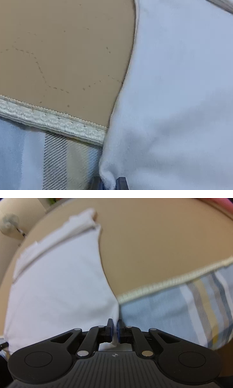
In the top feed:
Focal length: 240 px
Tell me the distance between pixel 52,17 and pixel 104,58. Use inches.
2.7 in
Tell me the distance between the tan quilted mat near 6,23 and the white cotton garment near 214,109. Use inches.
8.2 in
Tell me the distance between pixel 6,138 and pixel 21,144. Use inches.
0.4 in
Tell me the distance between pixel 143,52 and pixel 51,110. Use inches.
3.9 in
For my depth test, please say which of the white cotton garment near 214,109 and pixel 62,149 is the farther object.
The white cotton garment near 214,109
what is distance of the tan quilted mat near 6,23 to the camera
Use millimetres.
198 mm
